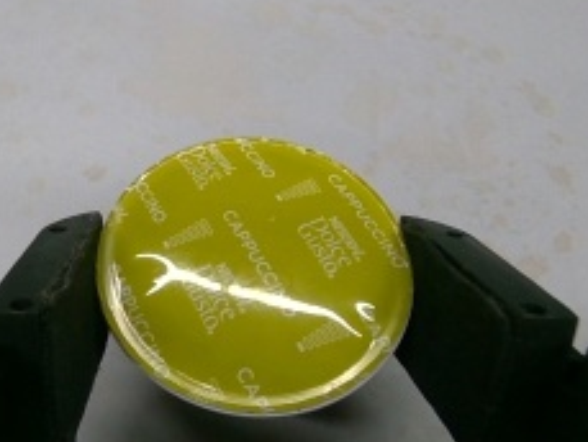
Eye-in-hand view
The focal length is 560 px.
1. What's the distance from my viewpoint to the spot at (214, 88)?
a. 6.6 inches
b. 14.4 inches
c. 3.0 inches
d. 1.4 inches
a. 6.6 inches
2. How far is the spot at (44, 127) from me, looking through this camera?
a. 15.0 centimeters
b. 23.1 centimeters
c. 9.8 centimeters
a. 15.0 centimeters
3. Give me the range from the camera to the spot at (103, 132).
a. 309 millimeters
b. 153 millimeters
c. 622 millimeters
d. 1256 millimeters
b. 153 millimeters
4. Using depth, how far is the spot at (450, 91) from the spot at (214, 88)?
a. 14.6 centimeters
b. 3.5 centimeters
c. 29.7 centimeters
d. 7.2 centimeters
d. 7.2 centimeters
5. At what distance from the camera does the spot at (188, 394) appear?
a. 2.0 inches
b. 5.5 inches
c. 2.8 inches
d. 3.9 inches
c. 2.8 inches
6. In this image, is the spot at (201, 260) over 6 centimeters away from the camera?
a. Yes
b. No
a. Yes
